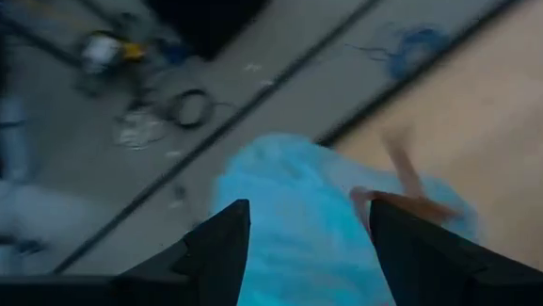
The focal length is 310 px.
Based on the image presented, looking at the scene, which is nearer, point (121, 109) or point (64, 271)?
point (64, 271)

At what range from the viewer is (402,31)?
154.1cm

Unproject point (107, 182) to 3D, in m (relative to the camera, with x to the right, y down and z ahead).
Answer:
(-1.130, 0.203, 2.139)

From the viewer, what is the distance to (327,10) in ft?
5.96

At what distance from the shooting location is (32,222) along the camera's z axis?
2355 millimetres

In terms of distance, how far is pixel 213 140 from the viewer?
1.85 m

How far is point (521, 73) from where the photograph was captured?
402 mm

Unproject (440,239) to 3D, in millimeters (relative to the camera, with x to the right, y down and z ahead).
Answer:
(42, 21, 72)

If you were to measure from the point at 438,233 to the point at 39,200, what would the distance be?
9.832ft

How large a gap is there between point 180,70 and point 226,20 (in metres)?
0.52

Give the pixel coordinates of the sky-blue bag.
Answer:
(293, 224)

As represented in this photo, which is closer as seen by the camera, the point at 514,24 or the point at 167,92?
the point at 514,24

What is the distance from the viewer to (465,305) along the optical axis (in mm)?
58

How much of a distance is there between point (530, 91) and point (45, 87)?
3.63 meters

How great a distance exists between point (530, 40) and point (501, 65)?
0.163 ft

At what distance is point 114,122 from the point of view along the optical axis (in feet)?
7.68

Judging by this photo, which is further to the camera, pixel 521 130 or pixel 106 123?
pixel 106 123

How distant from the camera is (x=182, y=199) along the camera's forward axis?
1.80m
